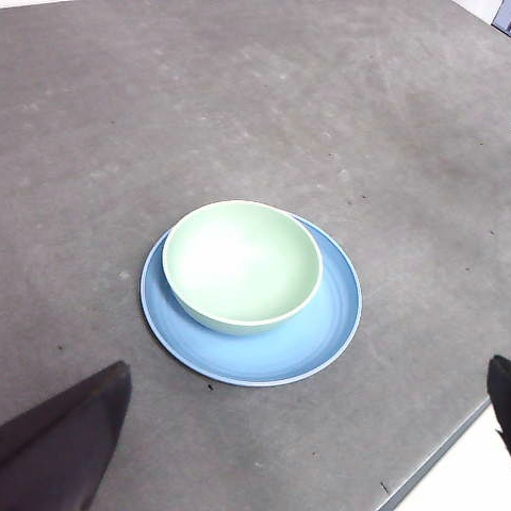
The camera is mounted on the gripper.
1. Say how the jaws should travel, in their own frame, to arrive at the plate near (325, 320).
It's 1.2 cm to the right, 14.7 cm down and 30.3 cm forward.
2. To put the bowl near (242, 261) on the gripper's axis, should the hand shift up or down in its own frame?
To aim directly at the bowl near (242, 261), the end effector must shift, in its own frame, down.
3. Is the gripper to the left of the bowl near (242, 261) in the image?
No
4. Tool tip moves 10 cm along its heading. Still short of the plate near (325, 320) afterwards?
Yes
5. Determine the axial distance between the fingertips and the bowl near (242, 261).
Approx. 34.8 cm.
